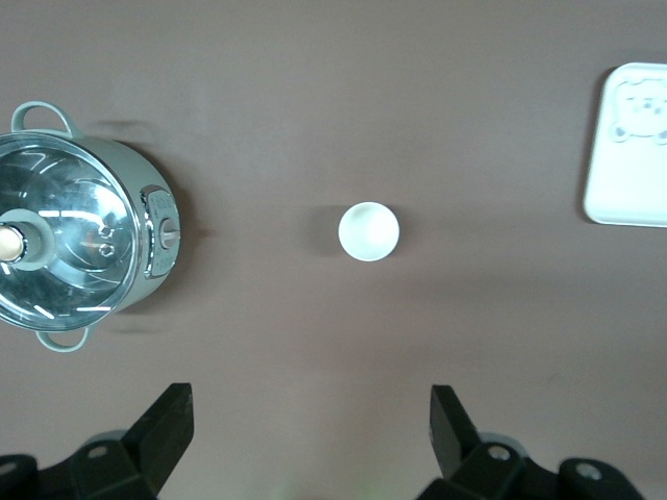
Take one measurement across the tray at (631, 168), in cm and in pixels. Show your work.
True size ≈ 22.2 cm
Opposite edges: (623, 65), (623, 225)
Apparent size = 225 − 65 = 160 px
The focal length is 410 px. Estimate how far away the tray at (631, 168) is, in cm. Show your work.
Depth = focal length × true size / apparent size = 410 × 22.2 / 160 = 56.9 cm
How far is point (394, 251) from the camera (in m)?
0.612
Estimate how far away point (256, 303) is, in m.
0.631
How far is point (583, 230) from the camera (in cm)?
60.0
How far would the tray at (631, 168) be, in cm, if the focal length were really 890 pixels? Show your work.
Depth = focal length × true size / apparent size = 890 × 22.2 / 160 = 123.5 cm
